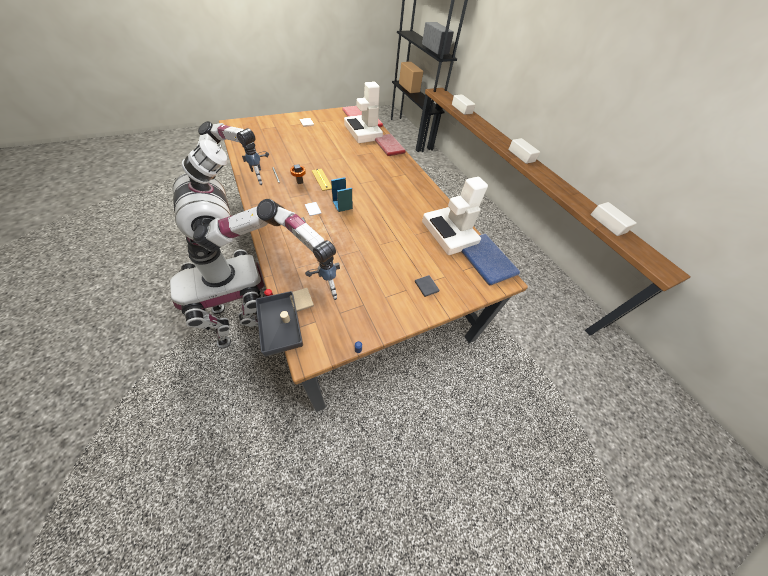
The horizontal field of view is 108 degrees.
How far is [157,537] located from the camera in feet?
4.87

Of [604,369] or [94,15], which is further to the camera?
[94,15]

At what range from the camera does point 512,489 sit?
174.2 cm

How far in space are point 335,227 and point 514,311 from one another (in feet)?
5.76

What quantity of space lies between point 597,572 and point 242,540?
6.410 ft

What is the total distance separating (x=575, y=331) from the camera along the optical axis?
2.46 m

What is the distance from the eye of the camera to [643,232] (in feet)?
7.08

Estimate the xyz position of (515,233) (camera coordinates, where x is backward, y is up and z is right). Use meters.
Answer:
(-3.145, 0.611, 1.474)

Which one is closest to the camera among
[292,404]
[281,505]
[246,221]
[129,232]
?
[246,221]

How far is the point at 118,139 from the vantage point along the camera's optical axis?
3539mm

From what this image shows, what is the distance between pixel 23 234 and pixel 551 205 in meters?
4.95

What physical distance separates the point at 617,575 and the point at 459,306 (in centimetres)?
172.9

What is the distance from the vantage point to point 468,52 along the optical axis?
3.11 meters

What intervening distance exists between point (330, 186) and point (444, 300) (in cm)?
118.9

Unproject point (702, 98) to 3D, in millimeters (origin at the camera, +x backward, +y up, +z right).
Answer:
(-1688, 1141, 1917)

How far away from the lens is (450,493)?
5.589ft

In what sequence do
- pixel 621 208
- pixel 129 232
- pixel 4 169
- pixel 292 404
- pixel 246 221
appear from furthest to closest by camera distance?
pixel 4 169 → pixel 129 232 → pixel 621 208 → pixel 292 404 → pixel 246 221

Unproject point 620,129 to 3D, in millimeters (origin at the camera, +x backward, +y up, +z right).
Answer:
(-2092, 1182, 1764)

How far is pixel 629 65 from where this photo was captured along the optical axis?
6.363 feet

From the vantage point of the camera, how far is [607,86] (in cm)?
208.5

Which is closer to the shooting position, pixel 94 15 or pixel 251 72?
pixel 94 15

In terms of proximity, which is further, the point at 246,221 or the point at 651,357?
the point at 651,357

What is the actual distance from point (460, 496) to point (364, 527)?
59.2 cm
